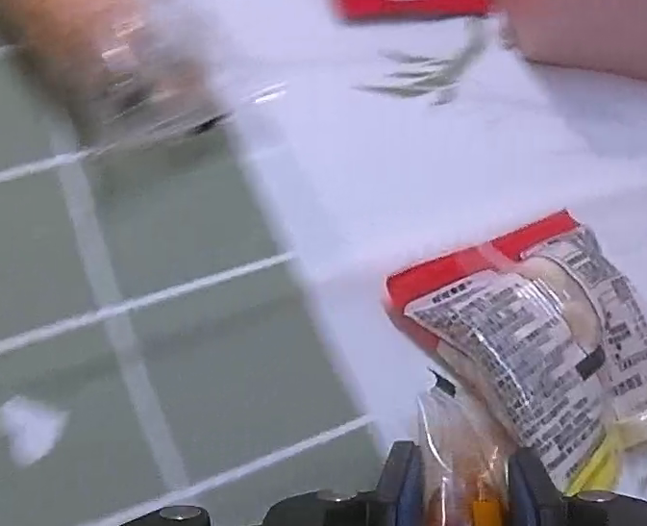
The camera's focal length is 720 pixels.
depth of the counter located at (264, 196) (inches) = 8
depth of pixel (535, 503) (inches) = 4
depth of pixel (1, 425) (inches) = 6
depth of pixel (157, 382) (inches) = 7
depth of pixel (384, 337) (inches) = 7
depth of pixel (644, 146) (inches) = 10
